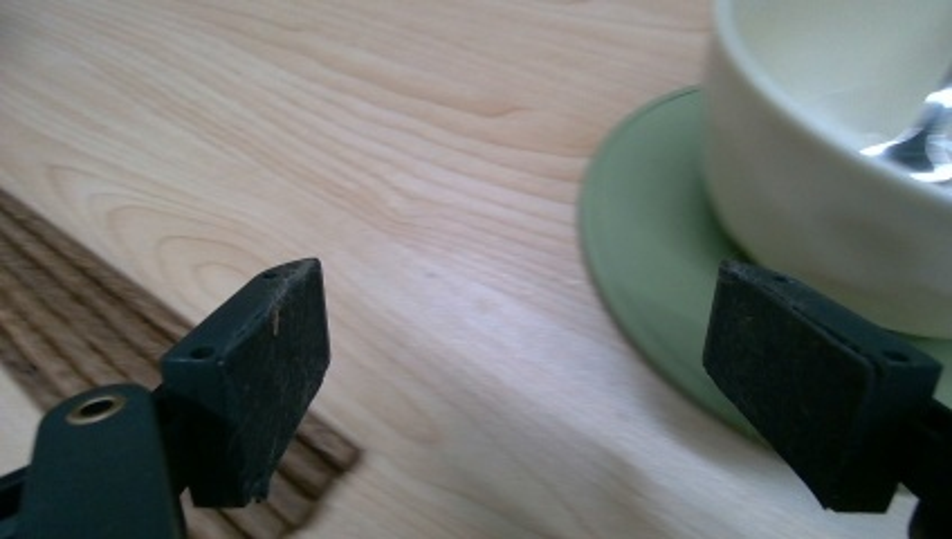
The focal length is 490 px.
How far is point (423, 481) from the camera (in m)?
0.12
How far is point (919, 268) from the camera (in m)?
0.09
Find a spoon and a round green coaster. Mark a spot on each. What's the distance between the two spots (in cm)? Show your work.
Spoon: pixel (917, 151), depth ≈ 13.2 cm
Round green coaster: pixel (656, 241), depth ≈ 15.7 cm
Offset across the image ≈ 6.6 cm
Depth offset = 15.7 - 13.2 = 2.5 cm
Distance = √(offset across the image² + depth offset²) = √(6.6² + 2.5²) = 7.1 cm
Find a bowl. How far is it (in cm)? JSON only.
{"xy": [825, 68], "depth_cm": 15.5}
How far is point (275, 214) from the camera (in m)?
0.18
